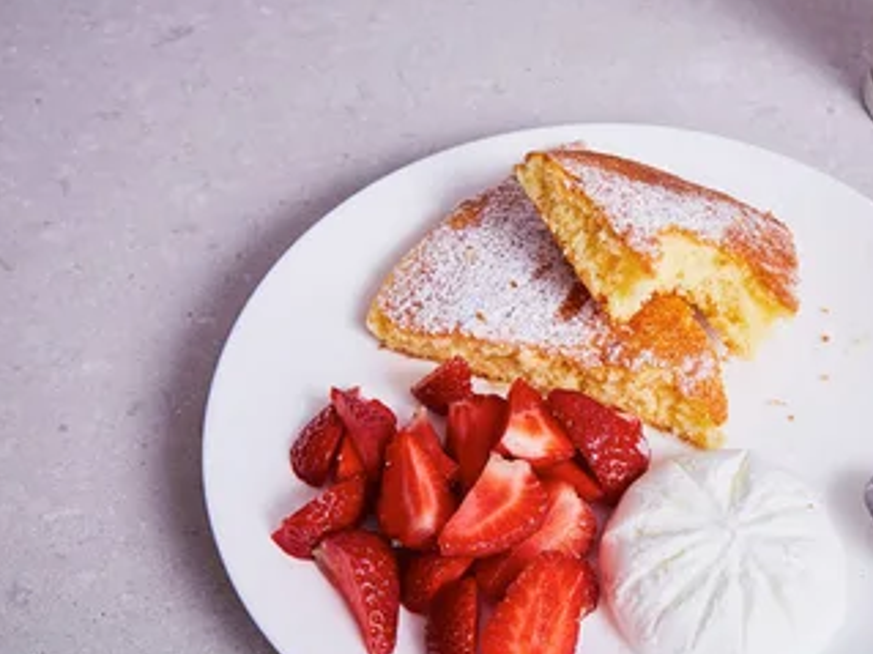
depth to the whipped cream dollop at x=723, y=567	55 centimeters
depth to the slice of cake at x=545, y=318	61 centimeters
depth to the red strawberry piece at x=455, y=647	53 centimeters
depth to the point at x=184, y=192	69 centimeters
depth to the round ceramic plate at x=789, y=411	61 centimeters
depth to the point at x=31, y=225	67 centimeters
